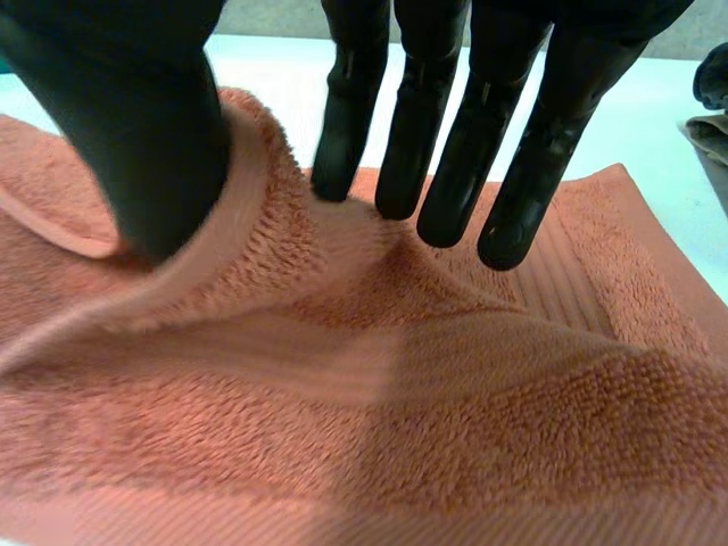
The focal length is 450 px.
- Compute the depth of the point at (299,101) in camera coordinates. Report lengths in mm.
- 397 millimetres.
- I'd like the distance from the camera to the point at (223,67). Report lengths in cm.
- 52.9 centimetres.
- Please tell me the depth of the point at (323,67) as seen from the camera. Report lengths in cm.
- 50.6 centimetres.
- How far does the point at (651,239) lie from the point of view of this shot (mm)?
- 202 millimetres.
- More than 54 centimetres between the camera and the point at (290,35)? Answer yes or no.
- Yes.
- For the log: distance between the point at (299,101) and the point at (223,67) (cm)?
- 19.4 centimetres.
